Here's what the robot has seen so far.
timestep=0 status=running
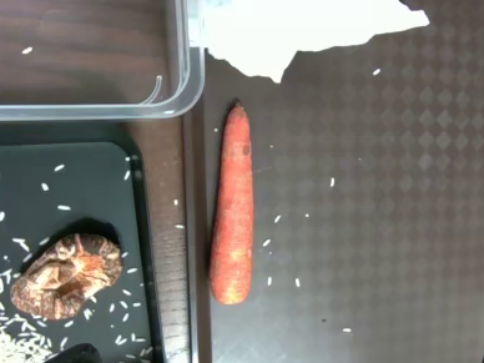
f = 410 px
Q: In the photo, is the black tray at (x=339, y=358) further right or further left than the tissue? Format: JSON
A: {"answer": "right"}
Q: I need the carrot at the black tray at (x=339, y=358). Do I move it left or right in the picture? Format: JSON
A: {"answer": "right"}
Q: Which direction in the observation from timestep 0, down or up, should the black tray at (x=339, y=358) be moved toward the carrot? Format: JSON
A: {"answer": "up"}
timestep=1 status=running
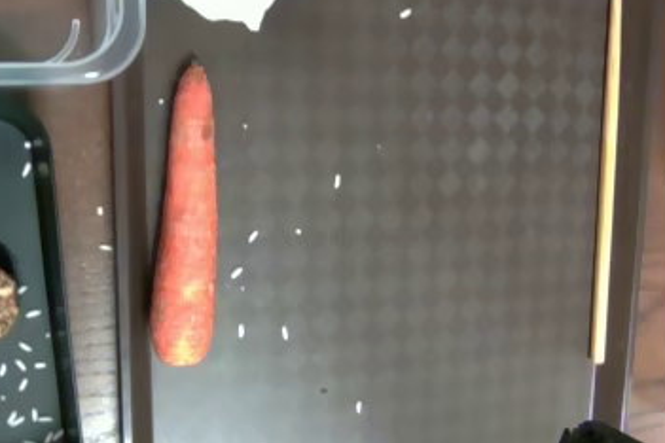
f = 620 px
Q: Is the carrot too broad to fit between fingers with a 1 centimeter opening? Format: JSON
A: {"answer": true}
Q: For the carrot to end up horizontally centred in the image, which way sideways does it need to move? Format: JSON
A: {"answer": "right"}
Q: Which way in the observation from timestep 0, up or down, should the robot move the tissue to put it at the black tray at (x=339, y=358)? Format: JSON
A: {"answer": "down"}
